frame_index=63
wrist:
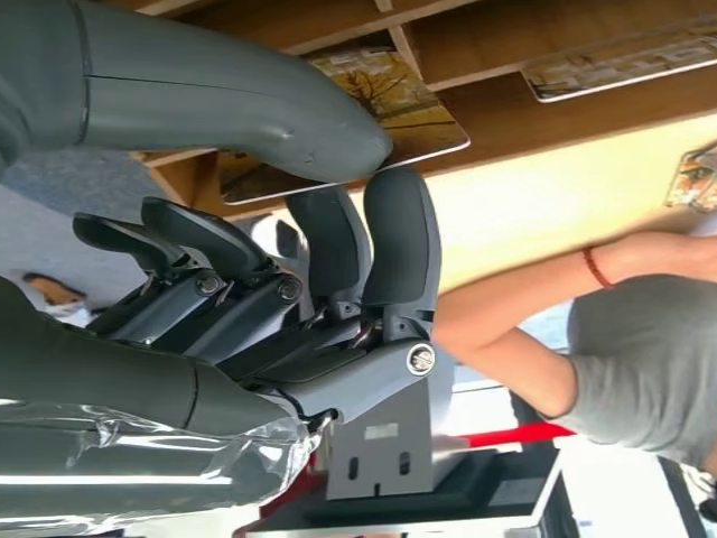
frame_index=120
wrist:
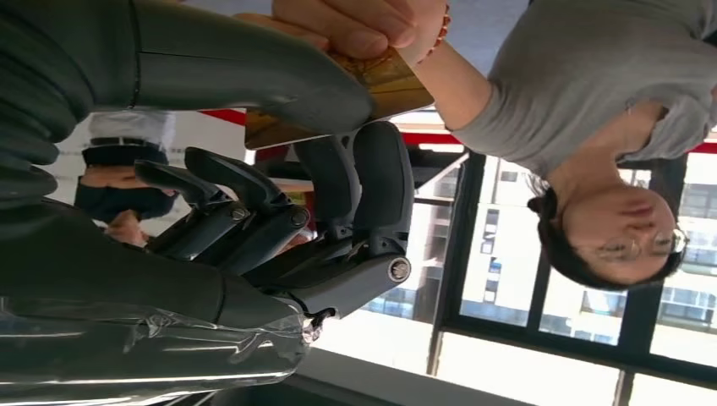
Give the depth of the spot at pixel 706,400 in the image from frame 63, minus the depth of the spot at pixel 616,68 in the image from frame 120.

8.2 centimeters

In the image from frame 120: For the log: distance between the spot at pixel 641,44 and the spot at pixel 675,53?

around 4.7 centimeters

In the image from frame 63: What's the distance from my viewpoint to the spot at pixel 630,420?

around 57.7 centimeters

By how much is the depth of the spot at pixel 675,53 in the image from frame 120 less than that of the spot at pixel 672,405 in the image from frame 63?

9.4 centimeters

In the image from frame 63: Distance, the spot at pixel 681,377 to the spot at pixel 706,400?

around 4.1 centimeters

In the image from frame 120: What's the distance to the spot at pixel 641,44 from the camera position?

around 48.5 centimeters

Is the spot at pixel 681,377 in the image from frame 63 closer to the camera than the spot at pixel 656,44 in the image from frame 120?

no

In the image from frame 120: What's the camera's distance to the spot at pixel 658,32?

around 48.6 centimeters

